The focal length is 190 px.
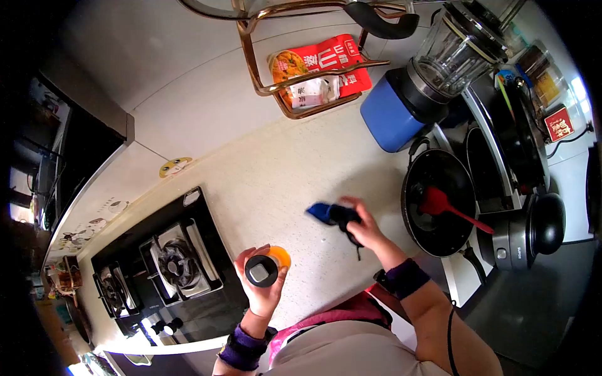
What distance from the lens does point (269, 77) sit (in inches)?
11.72

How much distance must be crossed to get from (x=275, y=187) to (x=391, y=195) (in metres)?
0.347

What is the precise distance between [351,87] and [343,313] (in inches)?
21.53

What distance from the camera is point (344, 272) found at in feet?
1.650

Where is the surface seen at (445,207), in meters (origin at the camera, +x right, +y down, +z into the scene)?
(0.444, 0.053, 0.499)

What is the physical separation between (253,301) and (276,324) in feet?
0.775

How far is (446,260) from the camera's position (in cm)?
52.8

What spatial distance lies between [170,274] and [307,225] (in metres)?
0.456

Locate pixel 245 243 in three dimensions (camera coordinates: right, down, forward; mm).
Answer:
(-168, 146, 503)

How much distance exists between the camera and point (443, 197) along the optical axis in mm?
504

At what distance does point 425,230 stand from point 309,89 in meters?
0.521

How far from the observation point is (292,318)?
47.0cm

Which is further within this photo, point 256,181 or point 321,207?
point 256,181

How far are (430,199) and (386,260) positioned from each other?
0.926 feet

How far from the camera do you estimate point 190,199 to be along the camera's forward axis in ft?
1.624

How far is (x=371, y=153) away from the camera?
0.564 m

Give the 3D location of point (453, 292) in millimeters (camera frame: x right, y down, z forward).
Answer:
(592, 407, 526)

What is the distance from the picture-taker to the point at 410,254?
1.806 feet

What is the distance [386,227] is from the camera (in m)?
0.533
